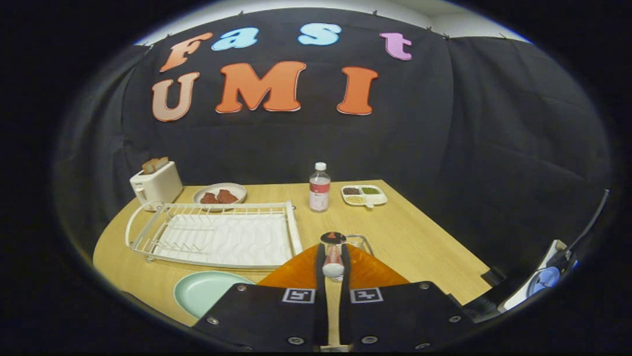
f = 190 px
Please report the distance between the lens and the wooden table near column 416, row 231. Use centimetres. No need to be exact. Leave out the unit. 51
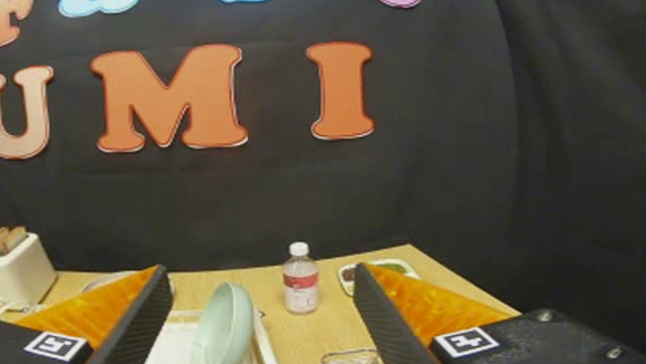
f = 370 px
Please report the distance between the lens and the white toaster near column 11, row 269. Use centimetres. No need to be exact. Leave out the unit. 48
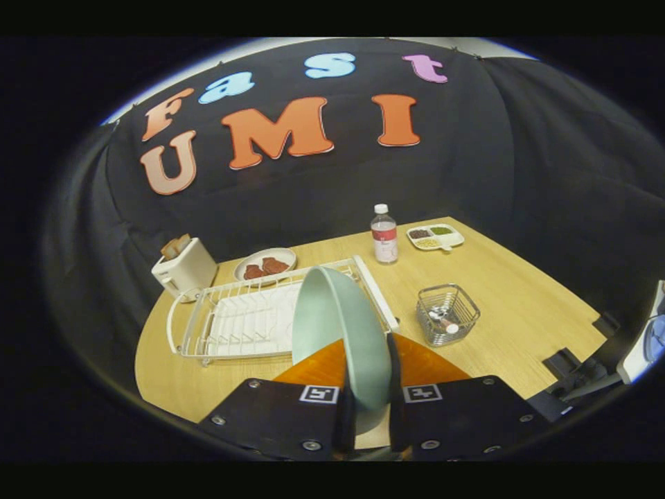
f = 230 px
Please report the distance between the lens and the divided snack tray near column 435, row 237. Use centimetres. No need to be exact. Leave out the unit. 64
